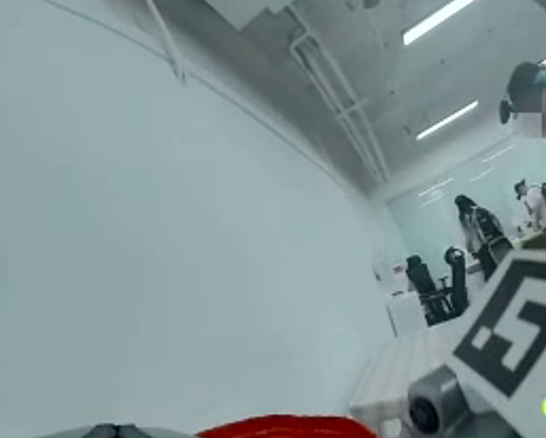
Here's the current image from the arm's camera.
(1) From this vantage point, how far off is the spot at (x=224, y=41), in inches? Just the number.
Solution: 101.0
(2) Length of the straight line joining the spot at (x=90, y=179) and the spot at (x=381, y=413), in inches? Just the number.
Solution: 45.7
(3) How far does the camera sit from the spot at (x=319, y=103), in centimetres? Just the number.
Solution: 418.9
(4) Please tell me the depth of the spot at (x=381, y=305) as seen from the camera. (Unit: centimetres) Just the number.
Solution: 293.3
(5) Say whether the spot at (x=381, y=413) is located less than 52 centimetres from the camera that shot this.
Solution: no
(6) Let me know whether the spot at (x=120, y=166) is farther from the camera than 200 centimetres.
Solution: no
